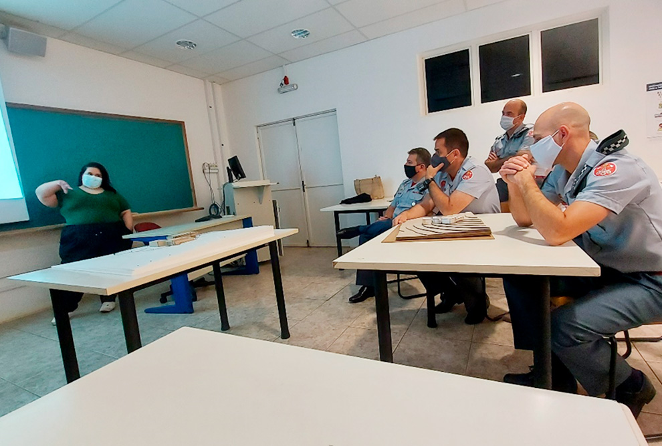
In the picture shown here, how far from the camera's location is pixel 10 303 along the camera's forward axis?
3031 mm

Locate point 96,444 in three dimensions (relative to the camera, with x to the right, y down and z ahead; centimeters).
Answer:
(-30, 29, 42)

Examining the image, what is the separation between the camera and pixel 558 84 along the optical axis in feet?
11.3

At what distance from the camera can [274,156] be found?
526 centimetres

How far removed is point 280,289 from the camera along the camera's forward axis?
213cm

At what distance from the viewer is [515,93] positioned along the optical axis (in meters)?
3.61

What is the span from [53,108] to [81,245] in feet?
4.90

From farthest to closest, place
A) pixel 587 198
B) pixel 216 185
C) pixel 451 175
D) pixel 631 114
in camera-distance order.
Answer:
pixel 216 185, pixel 631 114, pixel 451 175, pixel 587 198

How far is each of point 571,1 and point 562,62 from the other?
555 mm

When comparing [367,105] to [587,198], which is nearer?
[587,198]

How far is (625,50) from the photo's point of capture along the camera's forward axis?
10.2ft

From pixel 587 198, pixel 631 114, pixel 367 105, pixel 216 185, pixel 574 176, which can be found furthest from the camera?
pixel 216 185

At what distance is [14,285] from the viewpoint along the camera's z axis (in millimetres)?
3043

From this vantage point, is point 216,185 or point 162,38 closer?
point 162,38

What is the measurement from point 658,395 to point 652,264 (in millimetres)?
671

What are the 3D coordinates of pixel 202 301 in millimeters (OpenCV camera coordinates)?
(-1232, 749, 3086)

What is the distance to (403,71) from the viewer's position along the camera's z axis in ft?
13.3

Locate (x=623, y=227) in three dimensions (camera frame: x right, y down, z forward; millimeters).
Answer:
(1002, 16, 1104)

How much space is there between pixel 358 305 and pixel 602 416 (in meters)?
2.23

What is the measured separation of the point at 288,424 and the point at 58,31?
4451 mm

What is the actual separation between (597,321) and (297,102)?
4.54 m

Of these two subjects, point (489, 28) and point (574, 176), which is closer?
point (574, 176)

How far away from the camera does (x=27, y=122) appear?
3.09 metres
